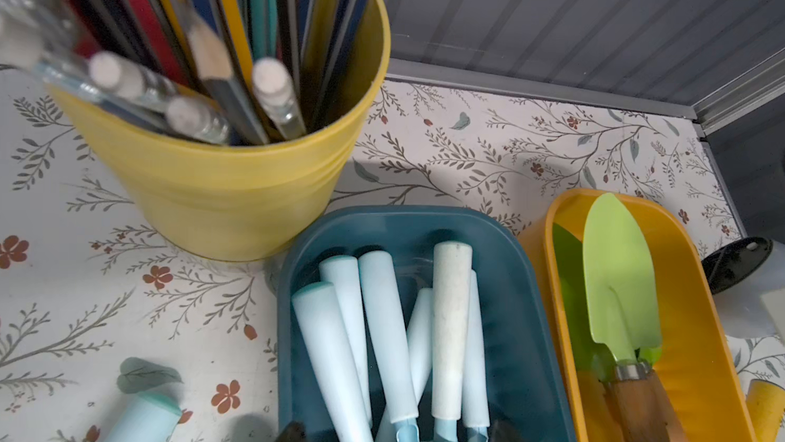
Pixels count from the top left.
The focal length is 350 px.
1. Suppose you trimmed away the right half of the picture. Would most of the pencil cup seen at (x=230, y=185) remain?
Yes
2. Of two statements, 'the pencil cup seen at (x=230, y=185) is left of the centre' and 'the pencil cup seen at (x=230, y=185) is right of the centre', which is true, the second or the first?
The first
